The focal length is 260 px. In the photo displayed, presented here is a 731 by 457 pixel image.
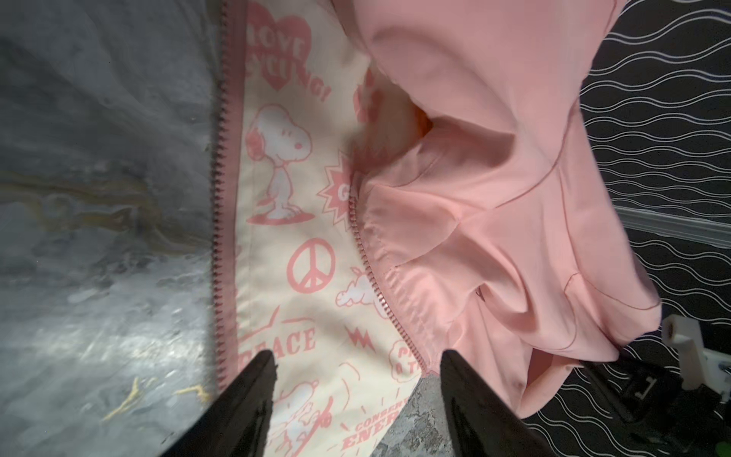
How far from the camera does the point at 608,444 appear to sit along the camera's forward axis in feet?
1.761

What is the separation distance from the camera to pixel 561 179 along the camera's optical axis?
241mm

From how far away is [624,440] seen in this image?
20.67 inches

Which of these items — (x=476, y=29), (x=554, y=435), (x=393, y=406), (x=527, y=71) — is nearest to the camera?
(x=476, y=29)

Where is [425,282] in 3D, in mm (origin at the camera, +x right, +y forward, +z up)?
(45, 174, -42)

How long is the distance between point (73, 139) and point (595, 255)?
0.407 meters

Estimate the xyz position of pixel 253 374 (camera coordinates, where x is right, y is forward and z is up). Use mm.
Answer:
(-30, 72, -42)

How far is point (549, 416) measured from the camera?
61.1 cm

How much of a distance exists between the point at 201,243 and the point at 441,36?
0.142m

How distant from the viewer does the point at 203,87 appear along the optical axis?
0.103m

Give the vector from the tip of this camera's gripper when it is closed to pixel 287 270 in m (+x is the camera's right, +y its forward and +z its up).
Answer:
(-0.039, 0.045, 0.024)

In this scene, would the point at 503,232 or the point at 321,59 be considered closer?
the point at 321,59

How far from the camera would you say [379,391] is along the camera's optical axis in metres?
0.183

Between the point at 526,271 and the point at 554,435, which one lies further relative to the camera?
the point at 554,435

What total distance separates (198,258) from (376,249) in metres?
0.094

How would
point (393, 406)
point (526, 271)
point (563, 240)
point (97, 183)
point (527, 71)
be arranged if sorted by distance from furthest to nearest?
1. point (563, 240)
2. point (526, 271)
3. point (393, 406)
4. point (527, 71)
5. point (97, 183)

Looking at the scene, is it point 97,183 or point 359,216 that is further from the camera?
point 359,216

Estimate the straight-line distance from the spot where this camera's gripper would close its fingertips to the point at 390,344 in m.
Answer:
0.094

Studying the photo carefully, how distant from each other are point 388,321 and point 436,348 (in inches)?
1.75

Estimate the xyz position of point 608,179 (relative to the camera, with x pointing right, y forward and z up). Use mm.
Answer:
(571, 579, 81)

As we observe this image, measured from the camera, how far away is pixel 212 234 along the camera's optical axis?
0.380ft

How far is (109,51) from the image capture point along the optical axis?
8.5cm

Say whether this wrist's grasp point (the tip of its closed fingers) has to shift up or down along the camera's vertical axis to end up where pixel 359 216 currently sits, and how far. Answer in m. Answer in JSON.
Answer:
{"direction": "up", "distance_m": 0.051}

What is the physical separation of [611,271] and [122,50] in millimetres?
421

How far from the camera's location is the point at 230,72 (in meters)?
0.108

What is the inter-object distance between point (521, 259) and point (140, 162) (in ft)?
0.852

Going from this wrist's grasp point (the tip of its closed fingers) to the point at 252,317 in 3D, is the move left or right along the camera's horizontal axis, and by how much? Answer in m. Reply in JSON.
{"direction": "left", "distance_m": 0.057}
